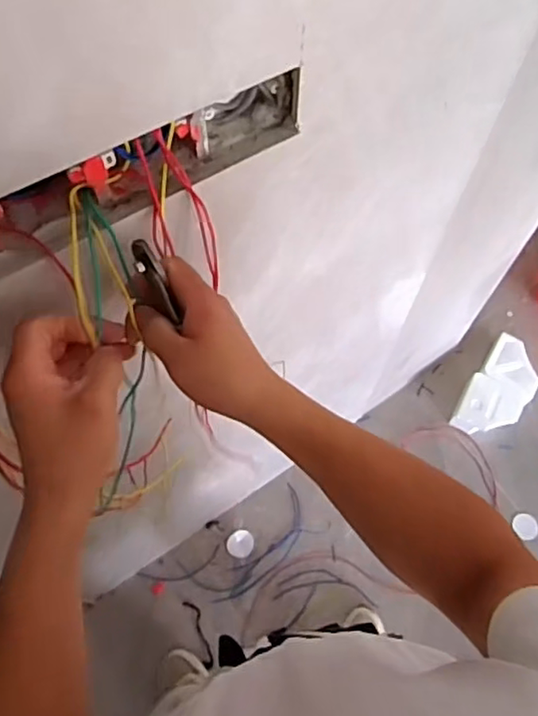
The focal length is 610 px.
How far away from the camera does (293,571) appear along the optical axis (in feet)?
5.222

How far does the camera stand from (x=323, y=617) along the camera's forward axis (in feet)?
4.986

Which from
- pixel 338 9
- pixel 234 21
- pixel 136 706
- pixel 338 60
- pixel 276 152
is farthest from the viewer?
pixel 136 706

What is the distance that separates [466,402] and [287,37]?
140.9 centimetres

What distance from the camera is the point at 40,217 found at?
1.516 ft

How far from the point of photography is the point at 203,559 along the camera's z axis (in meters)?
1.570

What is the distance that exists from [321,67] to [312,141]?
7.6 cm

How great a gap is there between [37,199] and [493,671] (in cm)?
44.3

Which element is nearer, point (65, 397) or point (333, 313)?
point (65, 397)

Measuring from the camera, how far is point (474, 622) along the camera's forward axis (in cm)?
45.5

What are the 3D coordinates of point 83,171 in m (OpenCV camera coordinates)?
(-0.132, -0.133, 0.435)

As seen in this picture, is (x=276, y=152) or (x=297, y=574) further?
(x=297, y=574)

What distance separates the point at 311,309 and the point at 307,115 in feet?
1.218

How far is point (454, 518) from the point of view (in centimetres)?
45.3

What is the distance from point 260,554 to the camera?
1.595m

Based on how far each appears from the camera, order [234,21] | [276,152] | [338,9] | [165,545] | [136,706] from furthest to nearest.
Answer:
[165,545] > [136,706] > [276,152] > [338,9] > [234,21]

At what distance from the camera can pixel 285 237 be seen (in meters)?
0.629

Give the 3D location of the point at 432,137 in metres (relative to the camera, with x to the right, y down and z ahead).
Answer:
(0.172, -0.231, 0.617)

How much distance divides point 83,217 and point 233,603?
1.335 metres

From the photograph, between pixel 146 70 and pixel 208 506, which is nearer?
pixel 146 70

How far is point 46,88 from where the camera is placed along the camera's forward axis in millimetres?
334

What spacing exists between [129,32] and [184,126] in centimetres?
12.9

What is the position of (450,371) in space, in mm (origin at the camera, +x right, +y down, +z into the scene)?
(519, 36, 1724)
